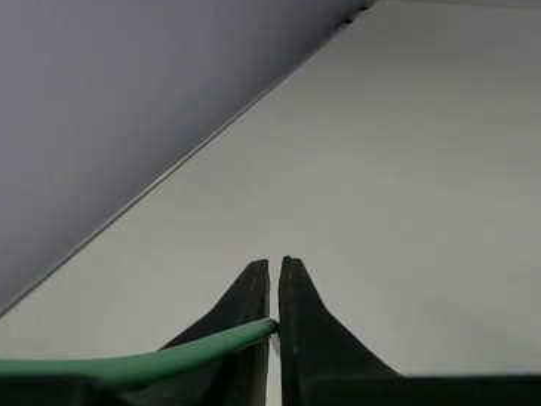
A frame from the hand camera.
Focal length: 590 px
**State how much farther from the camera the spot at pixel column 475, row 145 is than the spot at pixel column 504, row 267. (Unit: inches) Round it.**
Around 4 inches, I think.

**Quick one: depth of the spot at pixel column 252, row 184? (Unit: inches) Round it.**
I'd estimate 20 inches.

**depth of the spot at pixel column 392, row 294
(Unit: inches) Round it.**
It's 14 inches away.

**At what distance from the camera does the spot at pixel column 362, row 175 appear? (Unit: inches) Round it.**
18 inches or so.

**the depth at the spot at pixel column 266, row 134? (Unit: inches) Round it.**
I'd say 23 inches.

